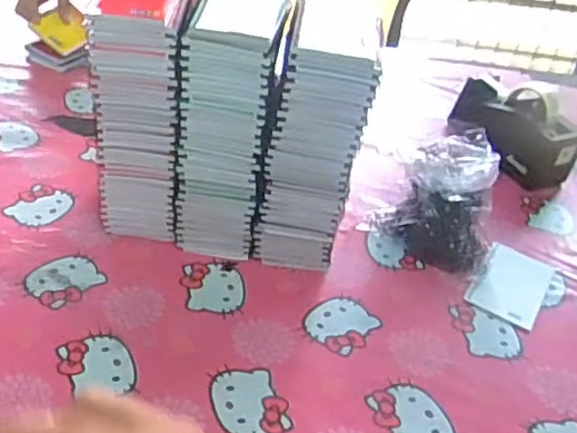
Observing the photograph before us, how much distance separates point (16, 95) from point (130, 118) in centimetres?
42.5

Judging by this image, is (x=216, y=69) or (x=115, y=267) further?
(x=115, y=267)

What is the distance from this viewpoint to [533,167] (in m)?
0.998

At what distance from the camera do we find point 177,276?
2.511 ft

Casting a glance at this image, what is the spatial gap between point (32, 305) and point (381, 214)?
0.468 m

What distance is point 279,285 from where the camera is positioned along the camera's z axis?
2.582 feet

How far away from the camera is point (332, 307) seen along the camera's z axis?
768 millimetres

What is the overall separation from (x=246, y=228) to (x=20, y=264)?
26.7 centimetres

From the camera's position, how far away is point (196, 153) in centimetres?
71.2

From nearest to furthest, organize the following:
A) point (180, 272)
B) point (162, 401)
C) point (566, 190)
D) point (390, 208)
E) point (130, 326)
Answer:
point (162, 401), point (130, 326), point (180, 272), point (390, 208), point (566, 190)

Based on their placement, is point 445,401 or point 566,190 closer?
point 445,401

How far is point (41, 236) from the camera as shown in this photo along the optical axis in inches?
30.74

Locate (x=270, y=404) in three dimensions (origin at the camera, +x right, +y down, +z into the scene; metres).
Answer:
(-0.019, 0.186, 0.651)

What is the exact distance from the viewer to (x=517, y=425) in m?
0.683

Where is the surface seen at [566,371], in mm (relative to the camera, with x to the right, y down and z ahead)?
(305, 171, 754)

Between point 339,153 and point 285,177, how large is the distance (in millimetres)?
66

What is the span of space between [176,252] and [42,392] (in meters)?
0.239

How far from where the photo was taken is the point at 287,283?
79.3 cm

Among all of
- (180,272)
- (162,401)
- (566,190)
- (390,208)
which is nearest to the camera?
(162,401)

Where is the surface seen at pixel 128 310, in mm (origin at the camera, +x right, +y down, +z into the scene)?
(-179, 103, 713)

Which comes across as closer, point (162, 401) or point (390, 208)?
point (162, 401)

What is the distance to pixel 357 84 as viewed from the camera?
0.645 metres

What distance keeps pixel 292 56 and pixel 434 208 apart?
29.6 centimetres
